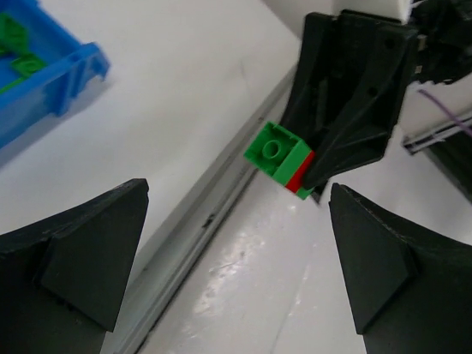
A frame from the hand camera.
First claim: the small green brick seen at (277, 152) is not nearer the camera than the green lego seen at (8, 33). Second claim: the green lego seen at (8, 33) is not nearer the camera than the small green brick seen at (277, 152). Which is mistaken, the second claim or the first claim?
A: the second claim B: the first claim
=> B
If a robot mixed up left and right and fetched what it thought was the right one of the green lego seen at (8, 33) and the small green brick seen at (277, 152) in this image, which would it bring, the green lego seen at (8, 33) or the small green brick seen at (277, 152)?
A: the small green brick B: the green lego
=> B
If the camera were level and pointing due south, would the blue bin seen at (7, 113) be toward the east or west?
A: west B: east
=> B
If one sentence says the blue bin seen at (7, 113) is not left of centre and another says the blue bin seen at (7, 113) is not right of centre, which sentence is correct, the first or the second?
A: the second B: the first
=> A
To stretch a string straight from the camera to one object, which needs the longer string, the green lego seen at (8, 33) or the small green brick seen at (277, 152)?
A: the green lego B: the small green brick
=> A
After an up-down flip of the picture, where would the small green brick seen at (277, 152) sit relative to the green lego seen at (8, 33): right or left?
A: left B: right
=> B
